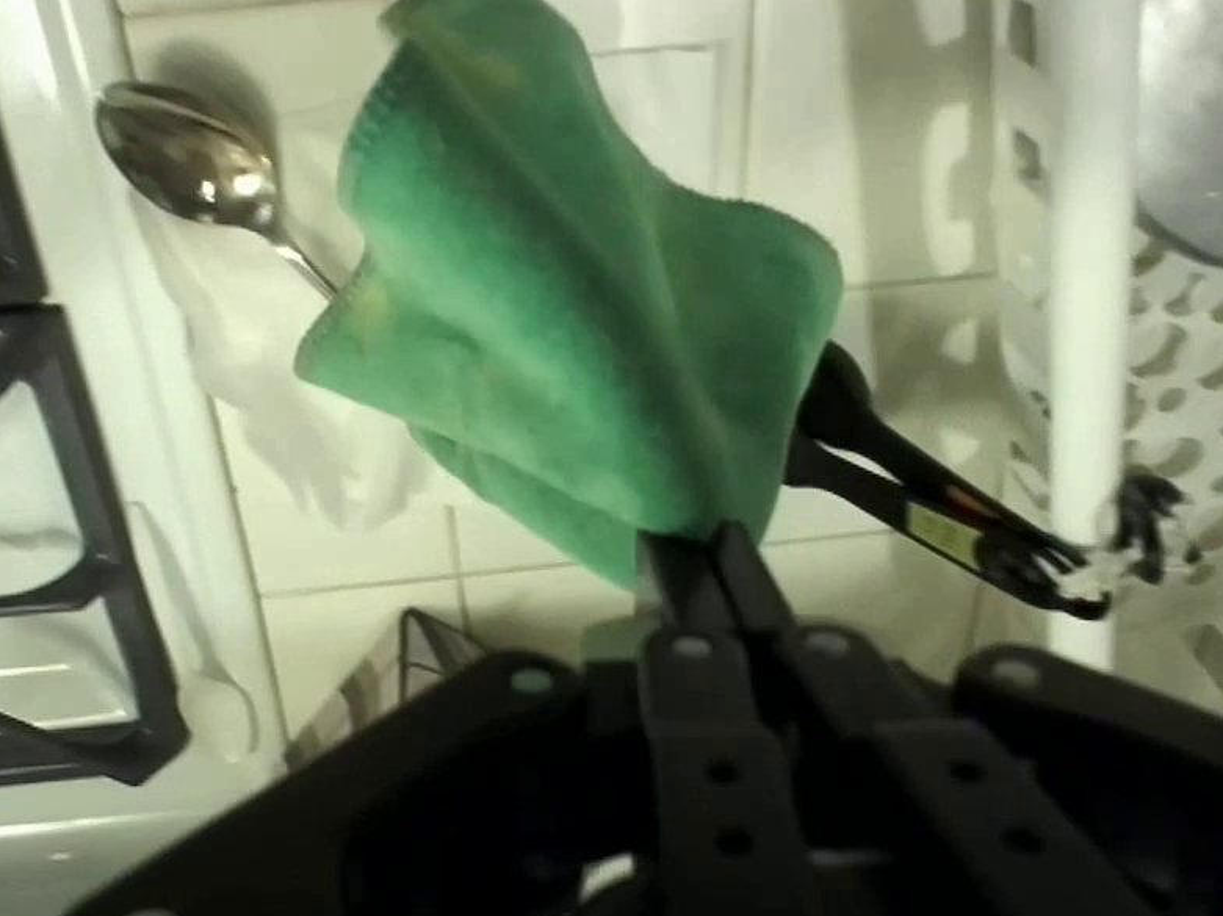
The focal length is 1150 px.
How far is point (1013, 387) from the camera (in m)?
0.368
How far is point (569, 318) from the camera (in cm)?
15.9
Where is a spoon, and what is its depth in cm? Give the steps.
Location: (191, 158)
Endpoints: (203, 222), (251, 134)
Size in pixels = sqrt((251 - 203)^2 + (222 - 134)^2) = 100 px
Real size: about 3.2 cm
Distance = focal length * real size / size in pixels = 1150 * 3.2 / 100 = 36.8 cm
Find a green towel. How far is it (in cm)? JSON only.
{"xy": [581, 315], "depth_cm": 15.9}
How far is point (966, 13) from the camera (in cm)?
37.0
